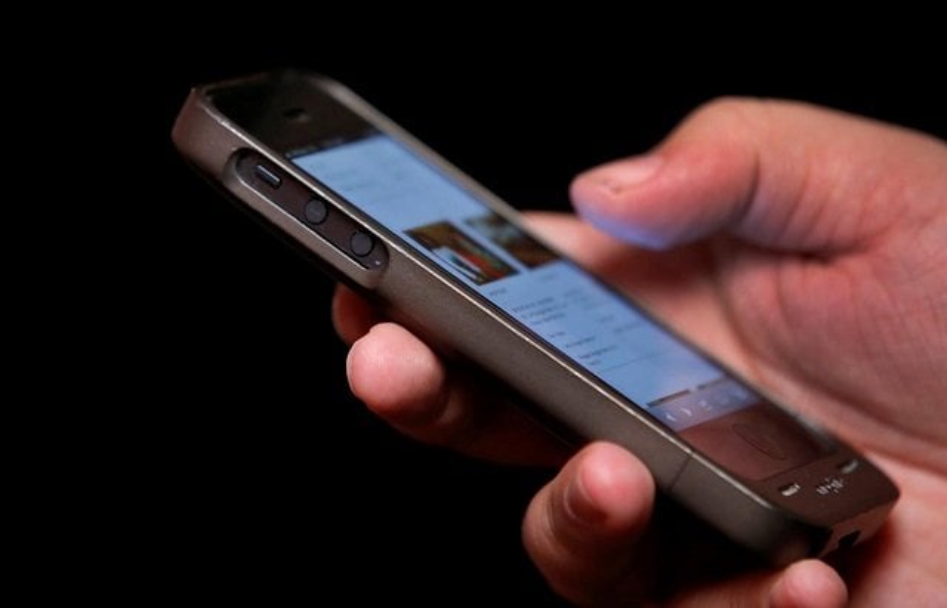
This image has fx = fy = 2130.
Input: Which sits in front relative to the camera, point [255, 376] or the smartphone?
Output: smartphone
Input: Could you estimate how far point [348, 164] is from the camera, in cm? Roughly is fine. Digits only.
Output: 37
Input: Distance of point [88, 216] from camera < 20 cm?
Output: No
Input: What depth would a depth sensor at the camera report for point [847, 360], in cm? Roughly is fine. Digits only.
Output: 39
Input: For the log: distance between point [348, 164] and the smartphone at pixel [523, 312], in cm? Roughly is fine. Digits only.
Output: 4
